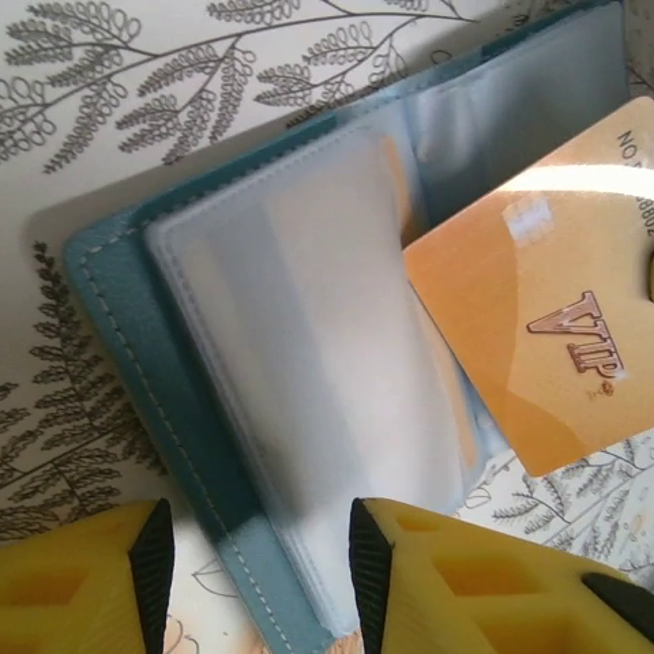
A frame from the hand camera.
how far till the fingertips are even with the open card holder at column 126, row 320
-> 0.6 centimeters.
From the tips of the fingers, how far is it to the orange credit card at column 555, row 327?
1: 13.3 centimeters
2: 3.0 centimeters
3: 4.9 centimeters
4: 8.1 centimeters
-> 4
Operator check: the open card holder at column 126, row 320 left or right of TCP?
1: left
2: right
-> 1
